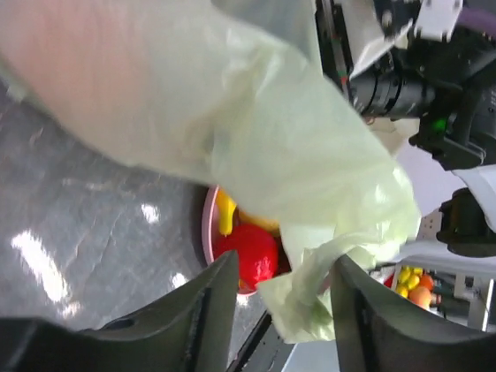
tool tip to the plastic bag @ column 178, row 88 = 11.6 centimetres
